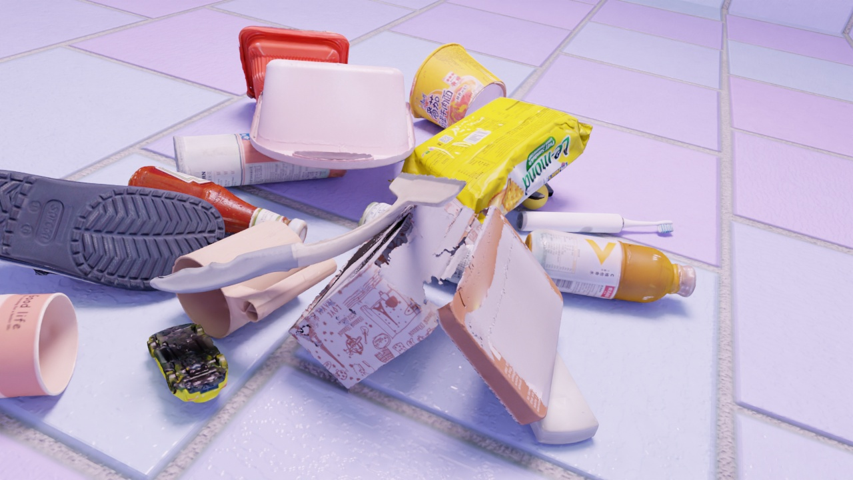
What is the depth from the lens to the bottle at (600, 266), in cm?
69.3
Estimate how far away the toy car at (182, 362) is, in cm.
53.0
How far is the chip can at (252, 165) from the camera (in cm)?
80.7
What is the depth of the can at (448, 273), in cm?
69.8
